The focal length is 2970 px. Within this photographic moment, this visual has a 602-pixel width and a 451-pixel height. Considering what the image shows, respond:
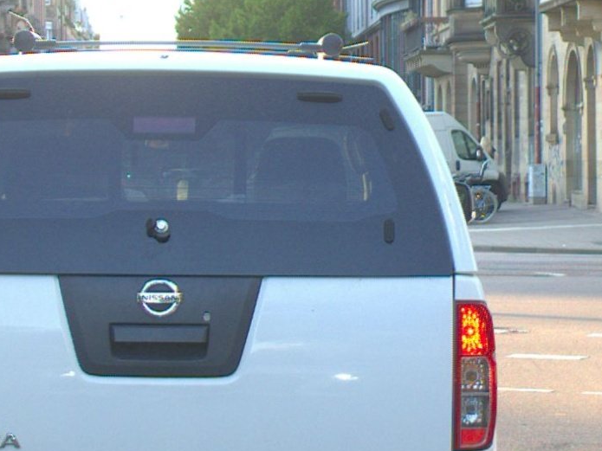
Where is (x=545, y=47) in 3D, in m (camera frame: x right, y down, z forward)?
(6.21, -4.52, 75.61)

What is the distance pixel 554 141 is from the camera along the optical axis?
7594 centimetres

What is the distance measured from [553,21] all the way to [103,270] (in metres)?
66.4

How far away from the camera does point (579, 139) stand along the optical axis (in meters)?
70.1

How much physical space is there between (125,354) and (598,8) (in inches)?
2180

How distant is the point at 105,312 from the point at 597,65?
60.7 metres

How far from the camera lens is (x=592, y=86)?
67944mm

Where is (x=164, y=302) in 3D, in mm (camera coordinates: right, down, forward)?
(-329, 184, 7153)

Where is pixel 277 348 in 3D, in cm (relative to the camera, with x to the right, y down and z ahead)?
(-6, 30, 733)

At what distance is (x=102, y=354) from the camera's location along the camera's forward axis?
7.34 m

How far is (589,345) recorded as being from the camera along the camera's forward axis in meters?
21.0

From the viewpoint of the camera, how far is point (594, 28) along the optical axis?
212 ft

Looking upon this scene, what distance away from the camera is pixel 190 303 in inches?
288

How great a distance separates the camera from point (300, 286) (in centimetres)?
732

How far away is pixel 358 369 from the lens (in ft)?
24.1
